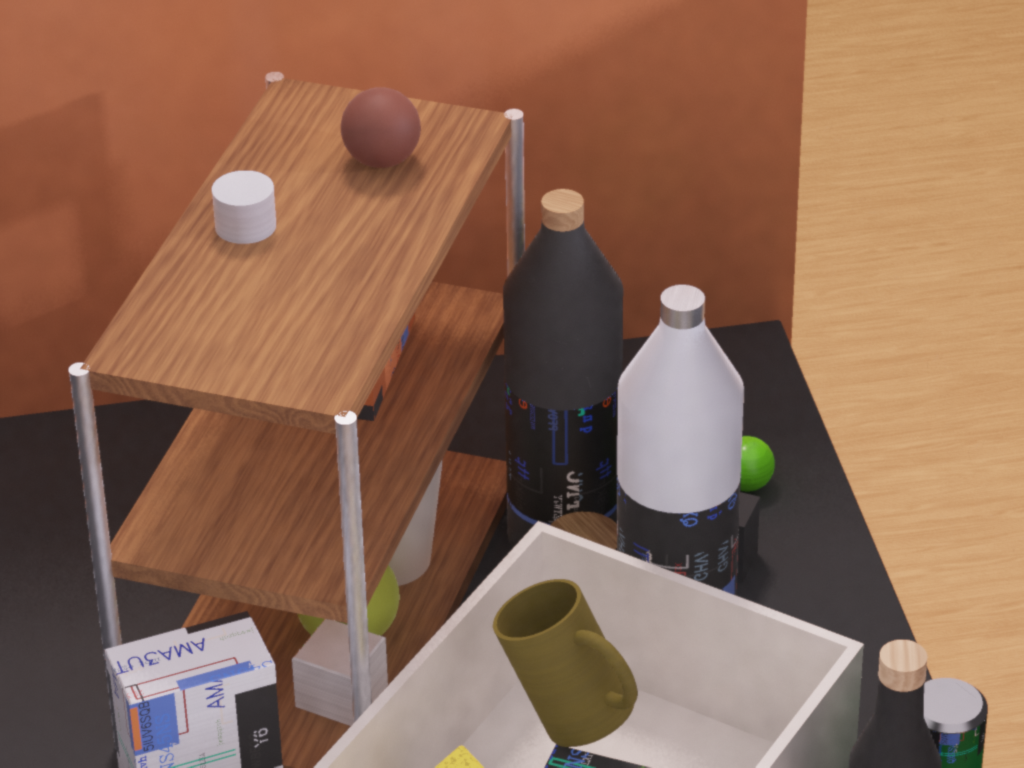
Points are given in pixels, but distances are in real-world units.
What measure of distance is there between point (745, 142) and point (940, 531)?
136.2 centimetres

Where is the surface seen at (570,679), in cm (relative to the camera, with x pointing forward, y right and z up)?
(223.8, 3.9, -19.9)

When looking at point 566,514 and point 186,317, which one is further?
point 566,514

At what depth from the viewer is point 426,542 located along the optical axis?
2481 millimetres

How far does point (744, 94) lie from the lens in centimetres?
262.9

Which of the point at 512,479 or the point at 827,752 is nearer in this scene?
the point at 827,752

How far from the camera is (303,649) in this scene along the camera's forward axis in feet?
7.761

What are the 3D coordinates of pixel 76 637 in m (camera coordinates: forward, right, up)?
(2.475, -0.325, -0.189)

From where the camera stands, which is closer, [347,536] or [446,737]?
[347,536]

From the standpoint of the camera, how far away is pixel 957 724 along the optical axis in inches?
86.44

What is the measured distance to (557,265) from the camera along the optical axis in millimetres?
2377

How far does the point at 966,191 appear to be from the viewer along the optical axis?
4486 millimetres

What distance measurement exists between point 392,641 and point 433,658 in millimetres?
163

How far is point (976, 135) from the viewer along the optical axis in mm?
4593

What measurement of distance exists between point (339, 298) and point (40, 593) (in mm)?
432

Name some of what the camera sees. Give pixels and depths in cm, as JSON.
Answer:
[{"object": "ball", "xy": [380, 127], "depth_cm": 231.2}, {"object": "cube", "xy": [332, 672], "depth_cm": 234.8}]

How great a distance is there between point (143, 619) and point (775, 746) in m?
0.539

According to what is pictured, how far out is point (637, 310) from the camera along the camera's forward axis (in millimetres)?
2740
